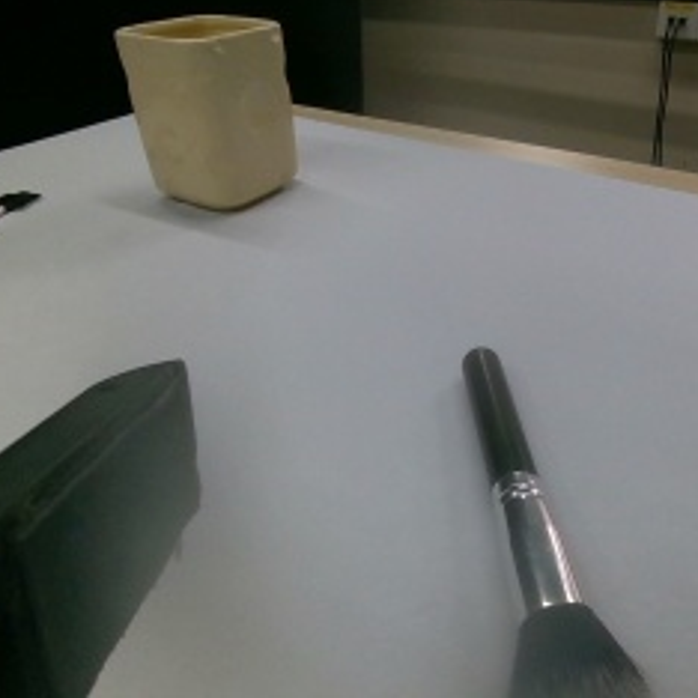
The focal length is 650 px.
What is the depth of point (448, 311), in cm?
32.5
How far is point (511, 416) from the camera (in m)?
0.238
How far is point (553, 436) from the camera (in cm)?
24.7
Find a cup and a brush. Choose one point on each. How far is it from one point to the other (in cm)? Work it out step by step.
Cup: at (204, 64), depth ≈ 37.7 cm
Brush: at (571, 663), depth ≈ 15.0 cm
Difference in the image plane ≈ 29.1 cm
Depth difference = 37.7 − 15.0 = 22.7 cm
Total distance = √(difference in the image plane² + depth difference²) = √(29.1² + 22.7²) = 36.9 cm
